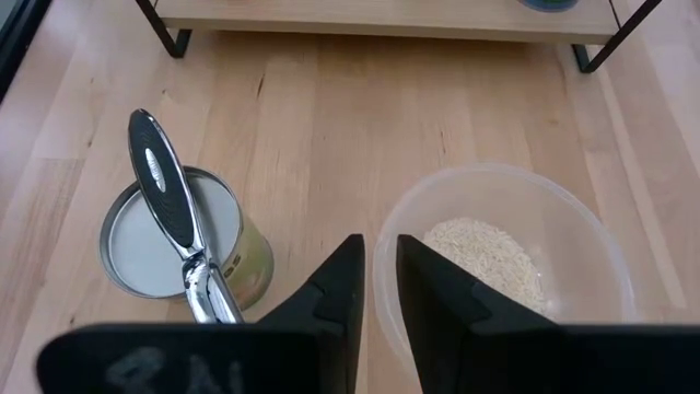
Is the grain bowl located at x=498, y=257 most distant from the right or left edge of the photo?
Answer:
left
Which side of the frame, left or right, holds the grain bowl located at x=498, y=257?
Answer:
right
